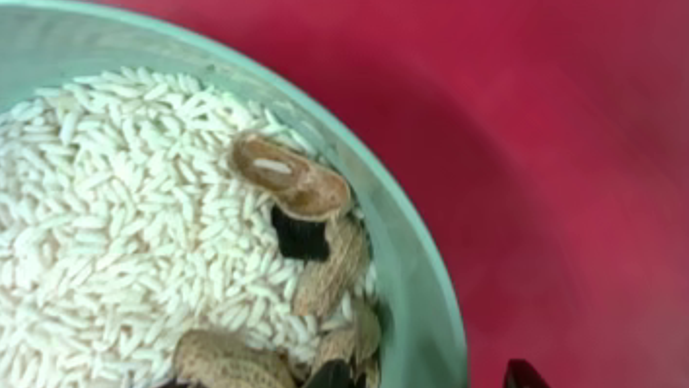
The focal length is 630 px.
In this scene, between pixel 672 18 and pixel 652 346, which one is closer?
pixel 672 18

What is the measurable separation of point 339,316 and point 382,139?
3.8 centimetres

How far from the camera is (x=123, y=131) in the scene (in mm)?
130

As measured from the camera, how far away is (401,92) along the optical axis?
132 millimetres

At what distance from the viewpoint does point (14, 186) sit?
131mm

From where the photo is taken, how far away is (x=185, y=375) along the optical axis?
0.414ft

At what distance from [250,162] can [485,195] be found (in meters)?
0.051

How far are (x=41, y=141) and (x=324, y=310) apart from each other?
0.209ft

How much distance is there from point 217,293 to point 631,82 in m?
0.098

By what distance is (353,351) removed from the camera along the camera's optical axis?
0.131m

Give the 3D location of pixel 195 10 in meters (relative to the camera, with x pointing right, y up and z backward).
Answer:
(-0.029, 0.036, -0.128)

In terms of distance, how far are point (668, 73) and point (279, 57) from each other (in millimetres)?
84

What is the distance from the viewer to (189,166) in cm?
13.0

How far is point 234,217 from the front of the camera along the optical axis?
130mm

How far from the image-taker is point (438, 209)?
13.9cm

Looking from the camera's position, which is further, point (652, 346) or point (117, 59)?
point (652, 346)

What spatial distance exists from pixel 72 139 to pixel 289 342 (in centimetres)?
5.8

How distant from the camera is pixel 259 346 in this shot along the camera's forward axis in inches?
5.16

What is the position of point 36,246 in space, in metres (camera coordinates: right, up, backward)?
(-0.059, -0.010, -0.132)

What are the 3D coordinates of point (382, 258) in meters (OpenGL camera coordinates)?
(0.008, -0.013, -0.128)
